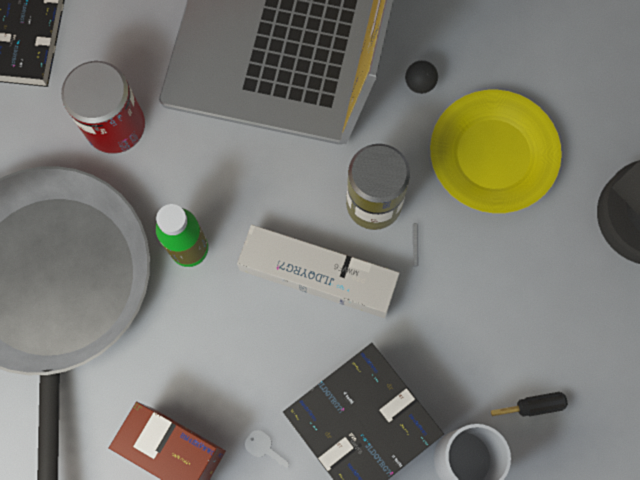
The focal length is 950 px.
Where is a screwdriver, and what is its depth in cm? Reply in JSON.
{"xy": [536, 405], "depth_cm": 105.2}
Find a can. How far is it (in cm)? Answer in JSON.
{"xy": [377, 186], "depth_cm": 100.9}
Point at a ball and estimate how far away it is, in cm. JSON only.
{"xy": [421, 77], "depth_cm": 112.9}
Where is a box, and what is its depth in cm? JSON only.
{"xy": [165, 446], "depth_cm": 97.2}
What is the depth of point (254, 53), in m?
1.17
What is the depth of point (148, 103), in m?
1.17
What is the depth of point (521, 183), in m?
1.13
